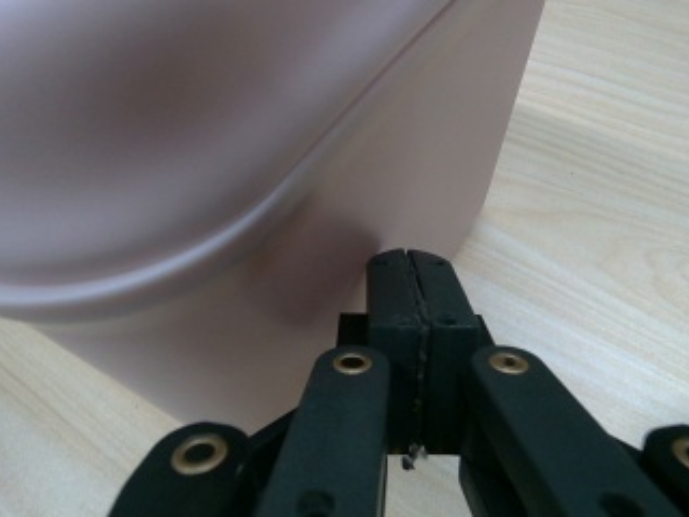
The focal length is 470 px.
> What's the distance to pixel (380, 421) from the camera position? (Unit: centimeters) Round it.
Maybe 6 cm.
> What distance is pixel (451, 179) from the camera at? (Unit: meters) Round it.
Approximately 0.13 m.
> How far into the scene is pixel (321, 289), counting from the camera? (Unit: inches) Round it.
4 in or so.
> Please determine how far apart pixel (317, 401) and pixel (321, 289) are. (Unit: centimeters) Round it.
Approximately 3 cm.
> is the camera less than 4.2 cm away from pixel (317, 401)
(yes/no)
no
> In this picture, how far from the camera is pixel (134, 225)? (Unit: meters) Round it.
Maybe 0.07 m.
